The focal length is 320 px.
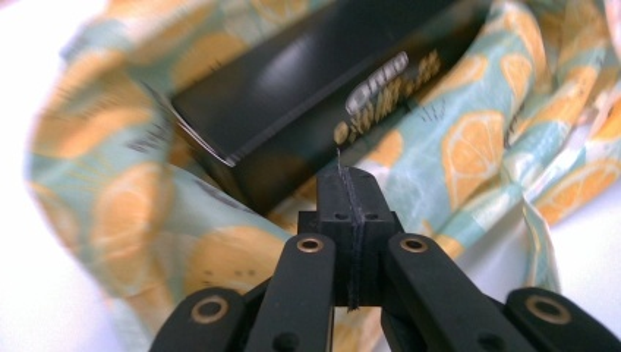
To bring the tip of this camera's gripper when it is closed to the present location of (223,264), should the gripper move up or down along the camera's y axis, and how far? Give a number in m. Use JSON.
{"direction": "down", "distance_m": 0.023}

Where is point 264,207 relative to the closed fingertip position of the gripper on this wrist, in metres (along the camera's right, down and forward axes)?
(-0.031, 0.007, 0.031)

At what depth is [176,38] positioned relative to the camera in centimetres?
13.0

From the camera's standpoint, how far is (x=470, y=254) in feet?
0.467

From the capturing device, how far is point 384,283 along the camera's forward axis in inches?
3.11

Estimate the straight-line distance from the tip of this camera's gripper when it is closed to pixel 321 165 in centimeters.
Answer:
4.3

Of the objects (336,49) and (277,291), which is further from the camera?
(336,49)

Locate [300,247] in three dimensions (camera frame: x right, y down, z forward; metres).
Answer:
(-0.002, 0.016, 0.074)

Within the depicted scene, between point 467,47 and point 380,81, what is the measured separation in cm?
7.7

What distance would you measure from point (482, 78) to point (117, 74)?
149 mm

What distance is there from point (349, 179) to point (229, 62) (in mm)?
85

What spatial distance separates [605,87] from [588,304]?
0.324ft

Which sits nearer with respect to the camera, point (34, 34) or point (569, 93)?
point (569, 93)

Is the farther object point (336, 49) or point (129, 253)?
point (336, 49)

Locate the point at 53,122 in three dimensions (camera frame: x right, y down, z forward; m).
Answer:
(-0.085, -0.018, 0.104)

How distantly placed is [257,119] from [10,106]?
0.721ft

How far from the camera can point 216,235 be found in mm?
108

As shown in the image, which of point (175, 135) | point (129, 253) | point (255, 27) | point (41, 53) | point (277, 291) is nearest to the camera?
point (277, 291)

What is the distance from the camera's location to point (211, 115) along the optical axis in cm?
12.8

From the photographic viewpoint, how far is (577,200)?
0.128m

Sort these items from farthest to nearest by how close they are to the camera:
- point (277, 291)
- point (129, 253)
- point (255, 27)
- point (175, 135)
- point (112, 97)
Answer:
point (255, 27)
point (175, 135)
point (112, 97)
point (129, 253)
point (277, 291)

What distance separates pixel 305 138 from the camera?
134mm

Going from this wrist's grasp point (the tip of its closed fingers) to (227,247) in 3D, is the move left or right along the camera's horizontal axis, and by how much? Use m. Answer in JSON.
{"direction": "left", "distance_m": 0.038}

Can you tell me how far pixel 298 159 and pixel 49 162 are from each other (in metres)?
0.087

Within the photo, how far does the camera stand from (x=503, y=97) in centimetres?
13.3

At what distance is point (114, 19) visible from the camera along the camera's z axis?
0.116 metres

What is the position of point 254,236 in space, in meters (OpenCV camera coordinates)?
(-0.020, 0.021, 0.110)
